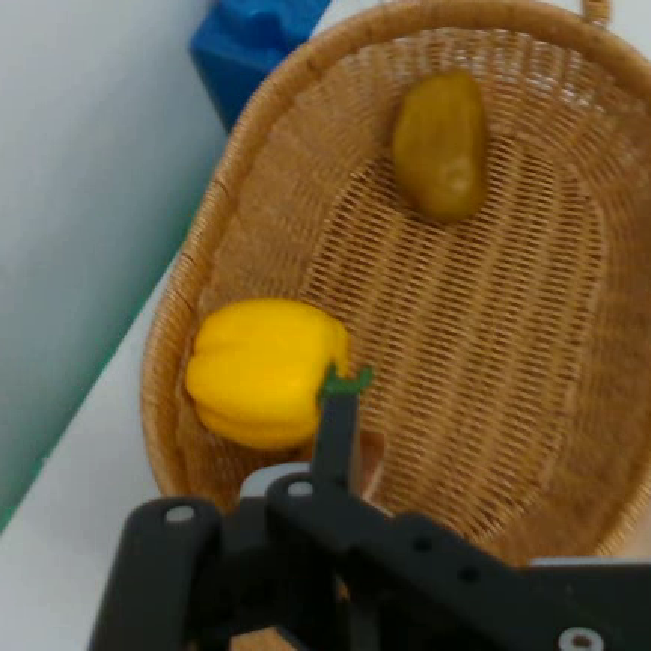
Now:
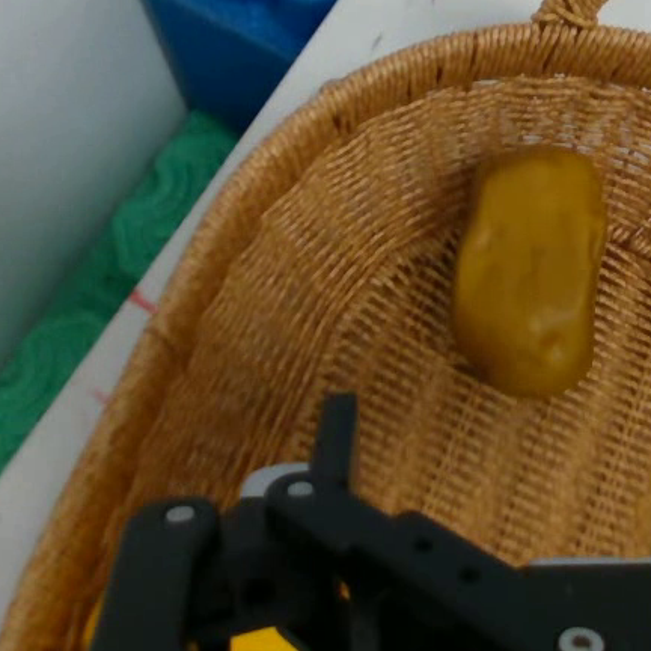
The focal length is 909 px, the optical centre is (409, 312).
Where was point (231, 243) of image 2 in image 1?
[256, 139]
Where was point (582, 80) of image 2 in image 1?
[460, 30]
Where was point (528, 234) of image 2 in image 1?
[433, 116]
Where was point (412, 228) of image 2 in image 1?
[373, 141]
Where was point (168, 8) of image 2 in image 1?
[211, 62]
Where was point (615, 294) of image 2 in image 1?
[506, 165]
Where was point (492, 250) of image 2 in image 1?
[412, 129]
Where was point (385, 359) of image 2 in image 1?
[363, 217]
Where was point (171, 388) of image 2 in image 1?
[229, 224]
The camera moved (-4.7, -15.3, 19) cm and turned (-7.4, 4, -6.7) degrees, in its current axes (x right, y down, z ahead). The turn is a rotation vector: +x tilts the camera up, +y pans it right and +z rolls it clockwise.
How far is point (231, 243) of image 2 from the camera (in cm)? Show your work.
Match in image 1: (256, 139)
Lens distortion: small
With the camera's turn undone = (256, 139) rotated by (7.4, -4, 6.7) degrees = (213, -11)
Disparity in y = -11 - 243 = -254 px
Pixels from centre = -11 - 312 = -323 px
Depth = (focal length · move down - pixels from centre · move ahead) / disparity = (909 · (-15.3) - (-323) · 19) / (-254) = (-13907.7 - (-6137)) / (-254) = -7770.7 / (-254) = 30.6 cm
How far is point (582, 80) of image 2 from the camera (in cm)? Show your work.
Match in image 1: (460, 30)
Lens distortion: small
With the camera's turn undone = (460, 30) rotated by (7.4, -4, 6.7) degrees = (439, -99)
Disparity in y = -99 - 80 = -179 px
Pixels from centre = -99 - 312 = -411 px
Depth = (focal length · move down - pixels from centre · move ahead) / disparity = (909 · (-15.3) - (-411) · 19) / (-179) = (-13907.7 - (-7809)) / (-179) = -6098.7 / (-179) = 34.1 cm
